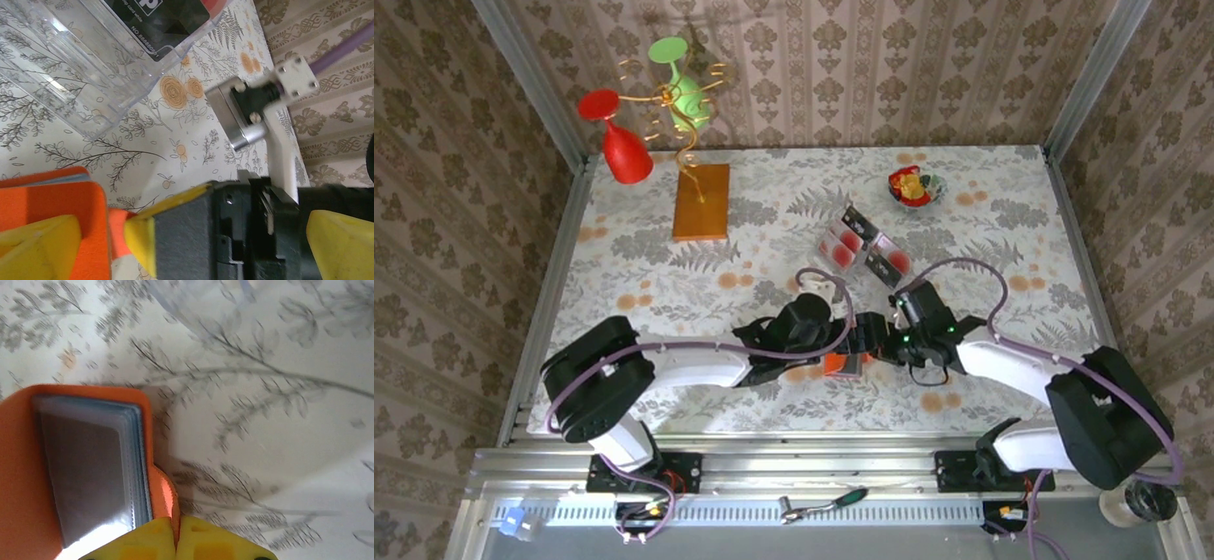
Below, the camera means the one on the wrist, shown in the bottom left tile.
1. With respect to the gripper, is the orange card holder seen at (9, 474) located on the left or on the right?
left
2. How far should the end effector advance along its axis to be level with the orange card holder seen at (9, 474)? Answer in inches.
1.6
